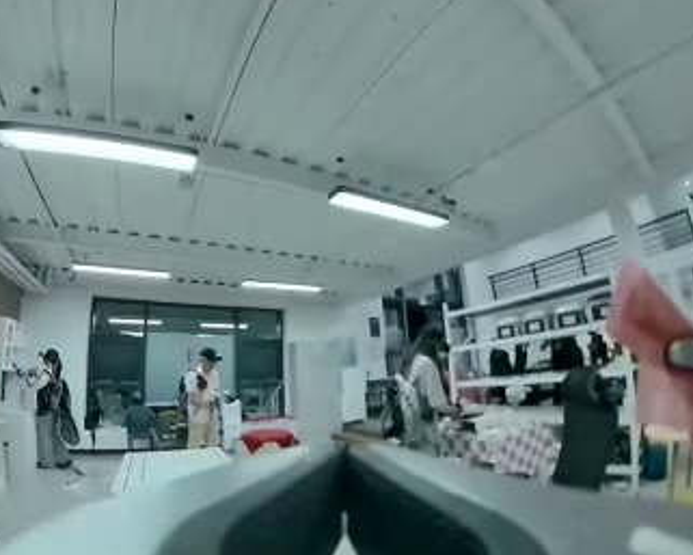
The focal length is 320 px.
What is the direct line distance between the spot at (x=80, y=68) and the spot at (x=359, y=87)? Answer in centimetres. 165.8 centimetres
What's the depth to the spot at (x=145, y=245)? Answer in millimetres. 3520 millimetres
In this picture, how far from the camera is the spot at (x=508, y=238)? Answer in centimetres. 384.0 centimetres
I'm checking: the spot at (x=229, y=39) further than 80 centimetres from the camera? yep
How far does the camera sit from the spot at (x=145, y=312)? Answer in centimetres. 479.8 centimetres
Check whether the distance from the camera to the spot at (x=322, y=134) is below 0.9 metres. nope
